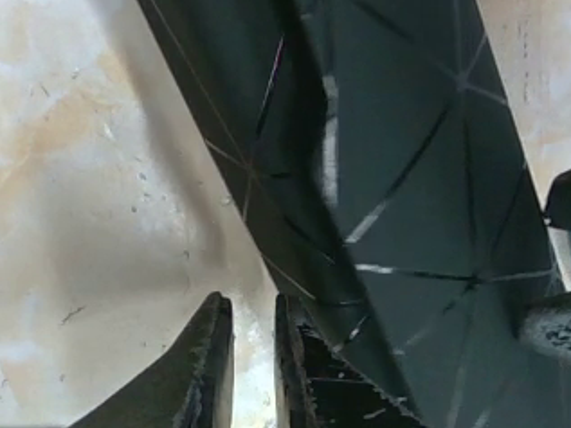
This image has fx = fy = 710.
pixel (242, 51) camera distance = 0.12 m
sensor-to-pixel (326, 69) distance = 0.12 m
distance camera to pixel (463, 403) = 0.14 m
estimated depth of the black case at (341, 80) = 0.12 m
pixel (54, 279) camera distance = 0.14 m
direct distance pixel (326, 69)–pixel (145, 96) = 0.04 m
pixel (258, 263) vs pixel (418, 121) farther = pixel (258, 263)
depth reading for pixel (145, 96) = 0.14 m
